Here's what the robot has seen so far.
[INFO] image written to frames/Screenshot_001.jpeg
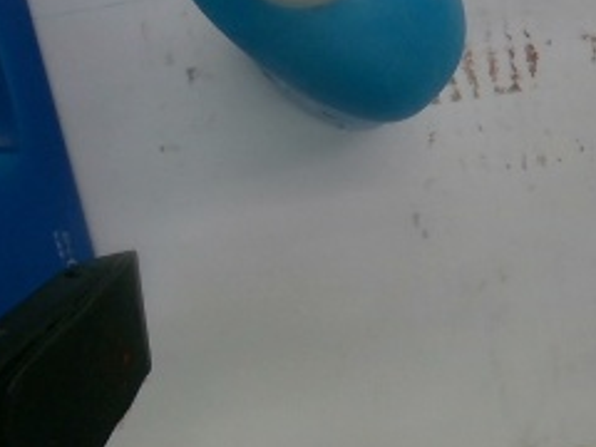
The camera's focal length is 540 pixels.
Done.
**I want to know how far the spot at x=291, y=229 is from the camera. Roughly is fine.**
0.32 metres.

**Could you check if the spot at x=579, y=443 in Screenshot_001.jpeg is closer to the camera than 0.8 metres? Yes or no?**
Yes.

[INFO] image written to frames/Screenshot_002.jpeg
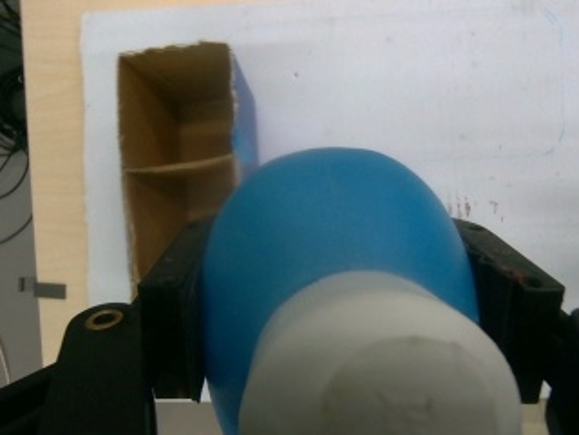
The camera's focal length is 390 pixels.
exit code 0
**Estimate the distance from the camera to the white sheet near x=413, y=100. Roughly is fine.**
0.49 metres.

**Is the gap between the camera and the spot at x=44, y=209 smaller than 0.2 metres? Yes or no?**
No.

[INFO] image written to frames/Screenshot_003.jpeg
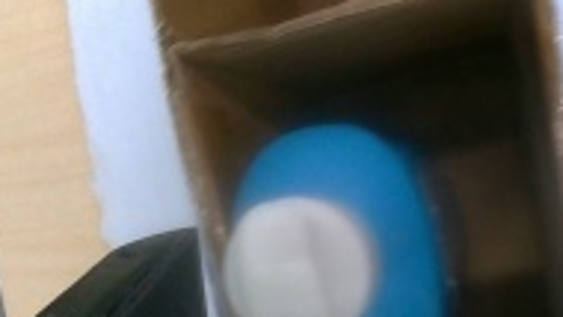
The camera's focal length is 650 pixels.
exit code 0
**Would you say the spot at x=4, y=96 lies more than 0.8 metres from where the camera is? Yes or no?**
No.

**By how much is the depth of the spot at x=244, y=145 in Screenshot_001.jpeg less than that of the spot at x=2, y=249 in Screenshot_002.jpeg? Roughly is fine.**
0.98 metres.

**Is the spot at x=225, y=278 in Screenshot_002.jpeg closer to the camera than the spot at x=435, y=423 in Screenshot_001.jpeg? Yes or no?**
Yes.

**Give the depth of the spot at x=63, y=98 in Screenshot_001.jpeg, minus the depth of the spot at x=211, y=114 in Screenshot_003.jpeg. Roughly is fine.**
0.12 metres.

